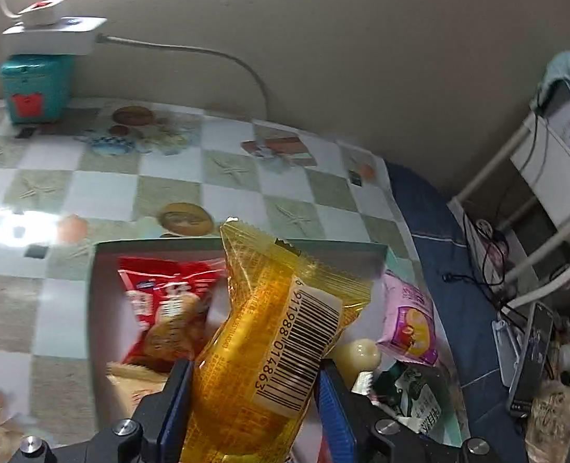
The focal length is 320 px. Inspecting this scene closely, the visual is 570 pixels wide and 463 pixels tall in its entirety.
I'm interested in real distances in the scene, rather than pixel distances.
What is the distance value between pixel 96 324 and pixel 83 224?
0.10 meters

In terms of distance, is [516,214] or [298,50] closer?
[298,50]

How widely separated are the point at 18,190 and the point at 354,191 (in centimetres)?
39.8

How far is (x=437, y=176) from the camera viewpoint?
24.27 inches

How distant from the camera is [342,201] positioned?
1.325ft

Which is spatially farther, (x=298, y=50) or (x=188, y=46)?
(x=298, y=50)

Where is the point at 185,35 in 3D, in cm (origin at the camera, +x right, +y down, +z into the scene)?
(-11.1, -24.6, 32.5)

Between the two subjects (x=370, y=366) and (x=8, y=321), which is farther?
(x=370, y=366)

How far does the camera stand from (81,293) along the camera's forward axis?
199mm

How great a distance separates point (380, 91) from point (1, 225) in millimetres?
506

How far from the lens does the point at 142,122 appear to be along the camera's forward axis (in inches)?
13.68

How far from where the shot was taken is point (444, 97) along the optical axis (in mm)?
467

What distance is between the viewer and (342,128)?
491 mm

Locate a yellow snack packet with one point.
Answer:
(269, 354)

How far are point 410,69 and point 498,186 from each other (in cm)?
42.4

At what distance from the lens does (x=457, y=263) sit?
46.4 centimetres

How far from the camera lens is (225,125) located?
397 millimetres

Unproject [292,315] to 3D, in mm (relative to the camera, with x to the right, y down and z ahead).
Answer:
(3, 29, 109)
